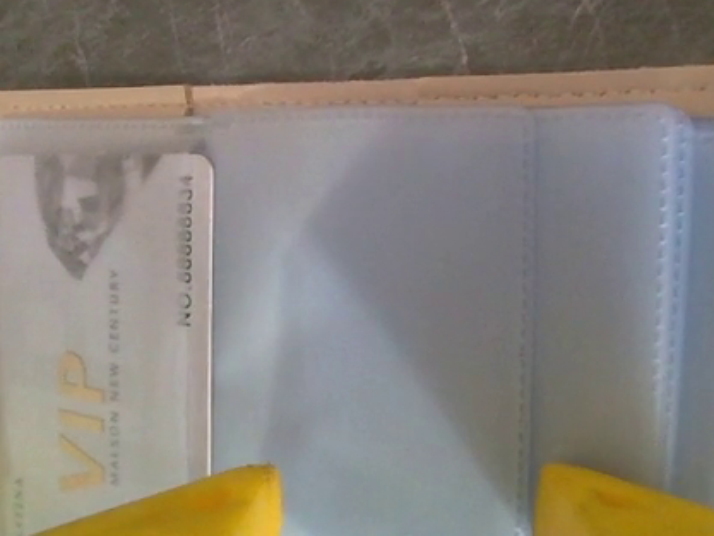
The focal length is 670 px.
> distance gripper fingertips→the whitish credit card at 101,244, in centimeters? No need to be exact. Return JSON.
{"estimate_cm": 7}
